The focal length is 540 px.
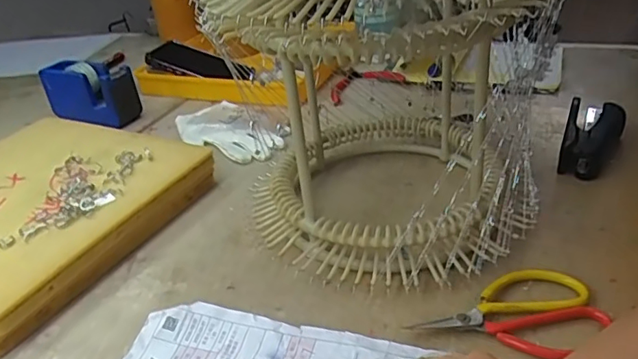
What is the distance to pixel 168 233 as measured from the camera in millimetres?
497

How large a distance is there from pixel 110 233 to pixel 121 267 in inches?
1.35

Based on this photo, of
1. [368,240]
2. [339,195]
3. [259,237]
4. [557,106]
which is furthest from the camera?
[557,106]

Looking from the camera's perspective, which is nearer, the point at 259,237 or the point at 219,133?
the point at 259,237

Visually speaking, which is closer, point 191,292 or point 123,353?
point 123,353

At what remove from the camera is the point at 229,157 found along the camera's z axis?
60.4 cm

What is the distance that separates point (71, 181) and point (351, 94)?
11.21 inches

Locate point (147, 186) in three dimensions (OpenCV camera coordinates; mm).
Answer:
(-157, 7, 495)

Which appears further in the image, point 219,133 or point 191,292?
point 219,133

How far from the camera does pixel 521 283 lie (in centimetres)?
39.0

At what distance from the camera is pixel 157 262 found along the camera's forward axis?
1.515 feet

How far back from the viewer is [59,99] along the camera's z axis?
2.394 feet

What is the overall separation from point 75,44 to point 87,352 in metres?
0.851

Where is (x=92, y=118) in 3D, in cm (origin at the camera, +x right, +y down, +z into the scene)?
(-30.1, -8.2, 71.8)

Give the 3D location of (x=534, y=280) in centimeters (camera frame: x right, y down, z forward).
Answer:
(15.6, 7.3, 39.2)

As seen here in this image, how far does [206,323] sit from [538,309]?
0.754 feet

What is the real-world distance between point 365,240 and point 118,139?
1.052 feet

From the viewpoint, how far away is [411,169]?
0.546m

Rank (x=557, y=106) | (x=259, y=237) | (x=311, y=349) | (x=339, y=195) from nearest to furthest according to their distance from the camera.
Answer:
(x=311, y=349) < (x=259, y=237) < (x=339, y=195) < (x=557, y=106)

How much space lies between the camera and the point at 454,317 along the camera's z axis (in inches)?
14.35

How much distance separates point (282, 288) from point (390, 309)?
8.4cm

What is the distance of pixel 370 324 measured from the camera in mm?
381

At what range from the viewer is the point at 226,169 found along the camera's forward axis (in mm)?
583
